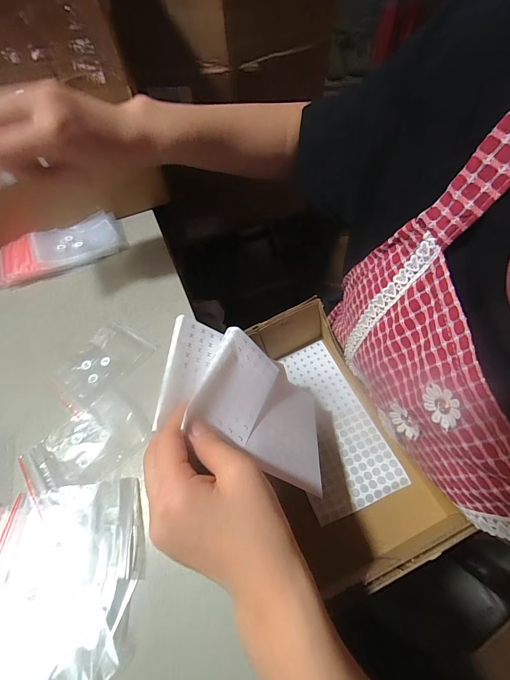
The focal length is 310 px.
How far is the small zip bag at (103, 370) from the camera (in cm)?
32.3
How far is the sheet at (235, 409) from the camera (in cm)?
30.3
